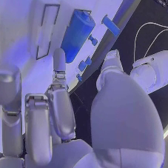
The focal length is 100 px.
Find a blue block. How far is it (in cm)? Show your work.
Pixel: (77, 35)
Endpoints: (66, 31), (86, 40)
Span in pixels = √((86 − 66)² + (40 − 31)²) = 22 px
Actual span ≈ 2.7 cm
Depth = focal length × actual span / span in pixels = 100 × 2.7 / 22 = 12.3 cm
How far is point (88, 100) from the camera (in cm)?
104.0
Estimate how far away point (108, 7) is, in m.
0.19
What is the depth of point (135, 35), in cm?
62.1
